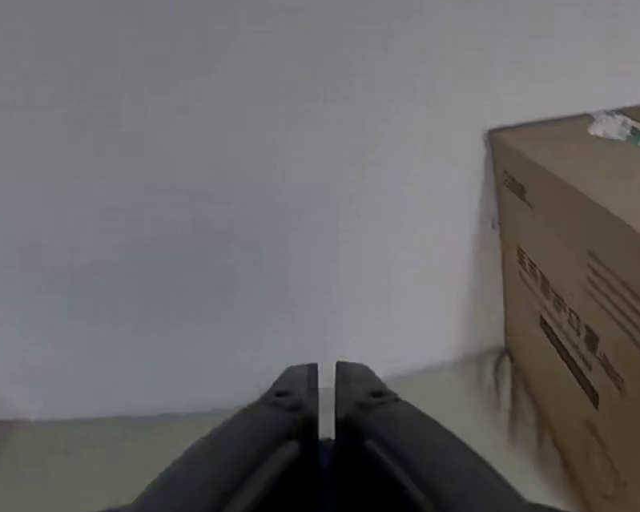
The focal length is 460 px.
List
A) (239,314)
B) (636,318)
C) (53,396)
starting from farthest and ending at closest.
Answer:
1. (53,396)
2. (239,314)
3. (636,318)

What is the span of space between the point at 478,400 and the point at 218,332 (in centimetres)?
55.2

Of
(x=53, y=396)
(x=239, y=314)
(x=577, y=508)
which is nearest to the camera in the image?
(x=577, y=508)

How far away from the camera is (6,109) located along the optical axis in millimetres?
712

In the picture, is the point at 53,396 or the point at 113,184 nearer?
the point at 113,184

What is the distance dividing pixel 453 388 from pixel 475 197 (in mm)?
400

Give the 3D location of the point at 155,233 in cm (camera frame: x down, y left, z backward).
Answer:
(-3.7, 31.5, -83.8)

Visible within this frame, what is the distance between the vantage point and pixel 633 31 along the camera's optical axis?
678mm

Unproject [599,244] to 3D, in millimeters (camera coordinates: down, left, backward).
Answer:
(-3, -332, -477)

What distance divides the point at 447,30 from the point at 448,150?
21.6 cm

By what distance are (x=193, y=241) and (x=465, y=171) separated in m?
0.530

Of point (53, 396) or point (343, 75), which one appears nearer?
point (343, 75)

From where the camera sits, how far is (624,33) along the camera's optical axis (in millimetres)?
680

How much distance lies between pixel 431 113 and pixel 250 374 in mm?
666

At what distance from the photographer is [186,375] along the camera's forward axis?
992mm

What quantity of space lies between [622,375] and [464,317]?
1.608ft

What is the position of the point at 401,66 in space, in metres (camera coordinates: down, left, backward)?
(-0.318, -0.140, -0.713)

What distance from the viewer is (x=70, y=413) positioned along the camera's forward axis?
105.5 cm

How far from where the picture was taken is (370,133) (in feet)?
2.516

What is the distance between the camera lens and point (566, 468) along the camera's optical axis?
666 millimetres

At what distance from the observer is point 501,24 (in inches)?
26.75

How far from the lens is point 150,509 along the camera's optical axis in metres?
0.062
